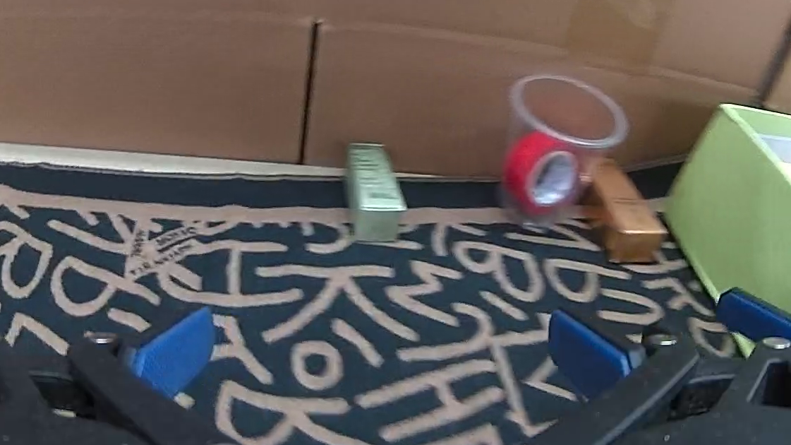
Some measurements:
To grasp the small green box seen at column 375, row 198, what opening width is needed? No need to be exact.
3 centimeters
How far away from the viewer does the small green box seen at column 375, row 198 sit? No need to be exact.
26 centimeters
